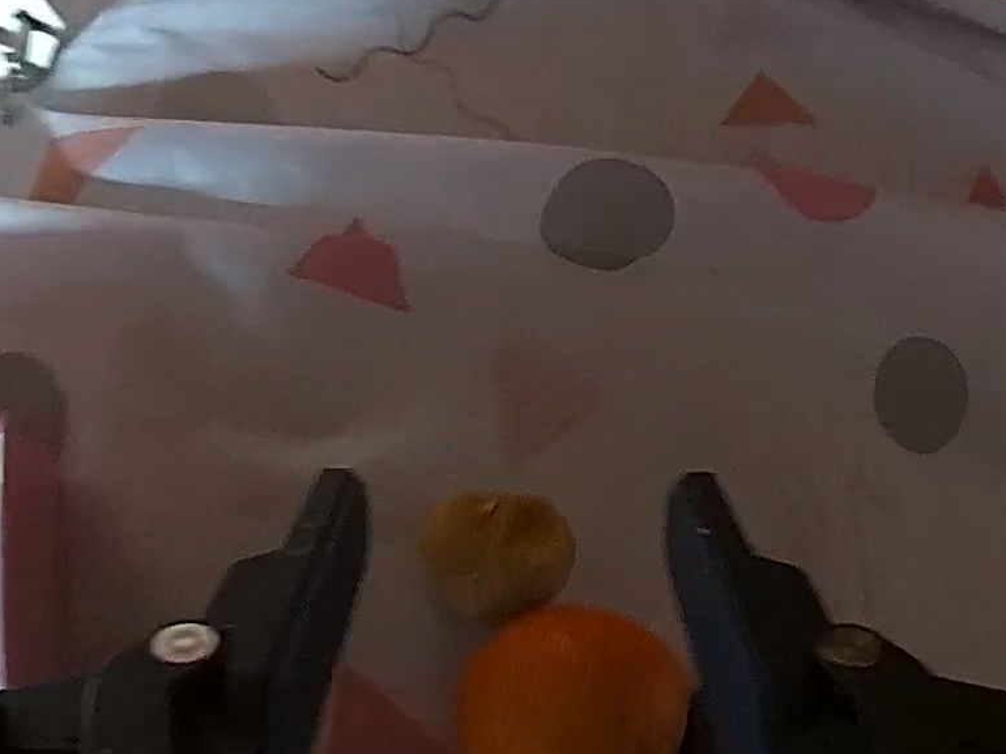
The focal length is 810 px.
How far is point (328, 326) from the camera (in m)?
0.162
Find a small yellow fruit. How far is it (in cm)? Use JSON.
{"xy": [497, 552], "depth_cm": 13.2}
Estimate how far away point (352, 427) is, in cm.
15.7
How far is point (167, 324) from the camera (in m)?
0.151
